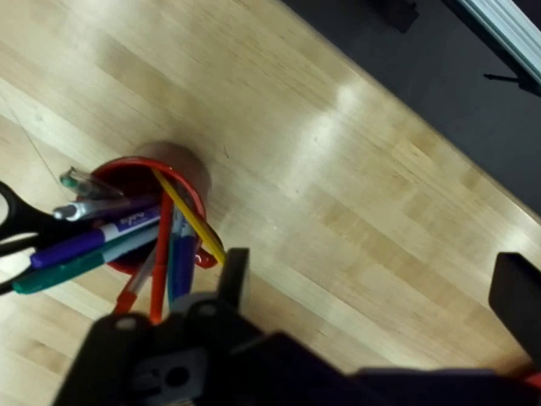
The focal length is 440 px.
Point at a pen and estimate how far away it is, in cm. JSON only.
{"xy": [89, 240], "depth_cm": 29.1}
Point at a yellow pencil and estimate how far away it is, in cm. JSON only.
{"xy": [200, 228], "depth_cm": 30.7}
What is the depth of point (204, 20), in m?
0.342
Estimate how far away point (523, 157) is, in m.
1.398
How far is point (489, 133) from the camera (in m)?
1.366
